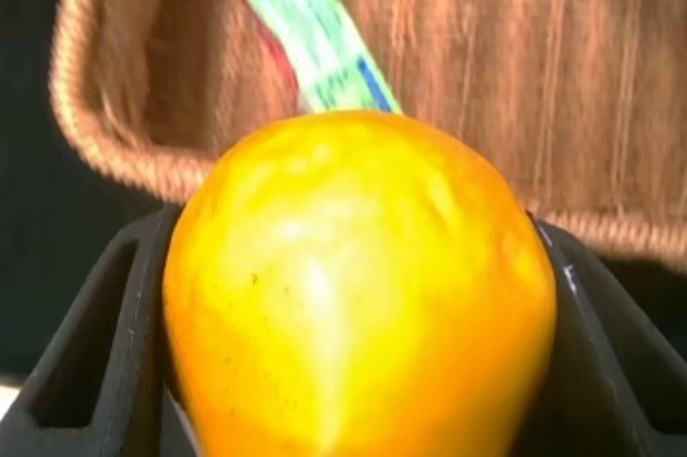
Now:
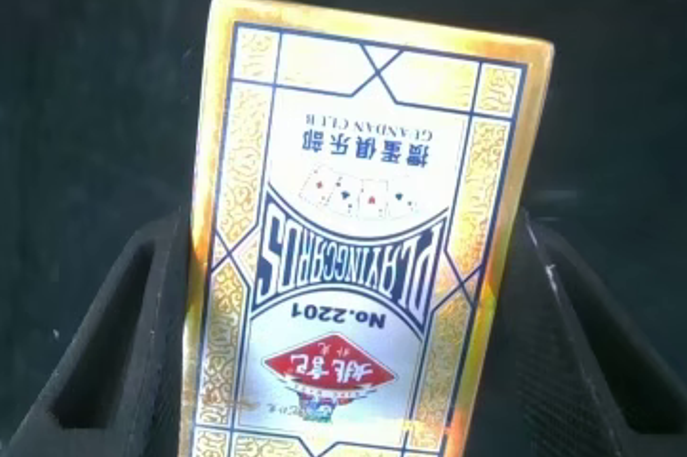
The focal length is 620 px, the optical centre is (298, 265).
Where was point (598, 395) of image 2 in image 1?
on the gripper
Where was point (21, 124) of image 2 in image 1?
out of view
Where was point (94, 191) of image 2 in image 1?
out of view
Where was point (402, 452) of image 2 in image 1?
out of view
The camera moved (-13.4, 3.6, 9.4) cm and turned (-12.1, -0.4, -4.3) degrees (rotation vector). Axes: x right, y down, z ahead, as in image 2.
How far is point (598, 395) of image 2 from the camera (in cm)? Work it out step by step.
Same point in image 1: it moves with the camera, so can't triangulate
Depth by eye ≈ 9.3 cm
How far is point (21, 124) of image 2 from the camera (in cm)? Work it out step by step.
Same point in image 1: out of view, so can't triangulate
Depth by eye ≈ 14.5 cm
